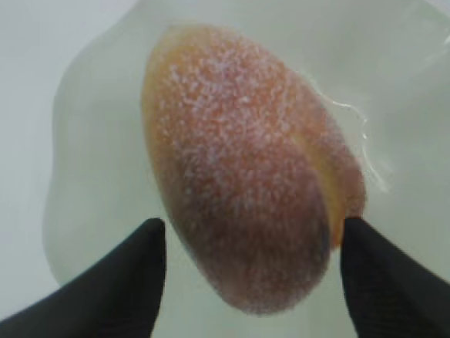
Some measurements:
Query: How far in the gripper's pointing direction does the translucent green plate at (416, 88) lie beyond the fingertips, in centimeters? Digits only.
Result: 9.4
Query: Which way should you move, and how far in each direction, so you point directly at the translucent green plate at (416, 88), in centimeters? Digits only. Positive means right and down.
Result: [8.5, -2.9]
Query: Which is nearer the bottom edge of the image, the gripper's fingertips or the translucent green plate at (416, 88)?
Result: the gripper's fingertips
